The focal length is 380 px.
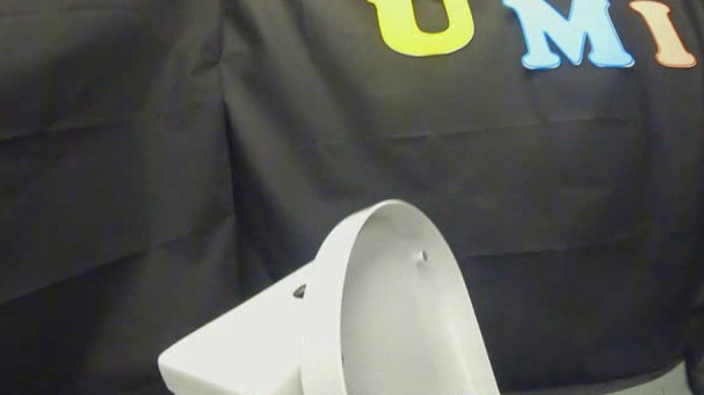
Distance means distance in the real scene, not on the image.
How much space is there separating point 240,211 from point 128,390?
0.668 meters

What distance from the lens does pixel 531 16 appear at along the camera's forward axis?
93.9 cm

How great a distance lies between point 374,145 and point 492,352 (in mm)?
807

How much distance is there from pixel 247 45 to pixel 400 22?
484 mm

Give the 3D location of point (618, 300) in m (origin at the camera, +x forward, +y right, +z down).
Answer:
(0.900, 0.805, 0.326)

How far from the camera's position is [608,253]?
0.896 meters

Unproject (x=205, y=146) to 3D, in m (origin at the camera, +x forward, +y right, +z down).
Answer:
(1.034, -0.418, -0.178)

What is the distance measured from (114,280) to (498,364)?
1135 mm

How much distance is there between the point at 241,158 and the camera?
1095 mm

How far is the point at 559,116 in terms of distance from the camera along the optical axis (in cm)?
92.3

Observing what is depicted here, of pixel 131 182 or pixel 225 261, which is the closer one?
pixel 131 182

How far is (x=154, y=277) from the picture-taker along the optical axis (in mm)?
829

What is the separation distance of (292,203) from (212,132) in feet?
1.125

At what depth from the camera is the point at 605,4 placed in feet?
2.837

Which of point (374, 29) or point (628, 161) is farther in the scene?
point (374, 29)

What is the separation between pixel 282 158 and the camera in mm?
1110

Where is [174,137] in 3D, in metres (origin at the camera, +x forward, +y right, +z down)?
(0.949, -0.479, -0.201)

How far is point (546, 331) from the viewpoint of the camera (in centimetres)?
97.2

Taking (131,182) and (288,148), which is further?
(288,148)

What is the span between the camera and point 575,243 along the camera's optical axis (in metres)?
0.920

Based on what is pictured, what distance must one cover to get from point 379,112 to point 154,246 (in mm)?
724
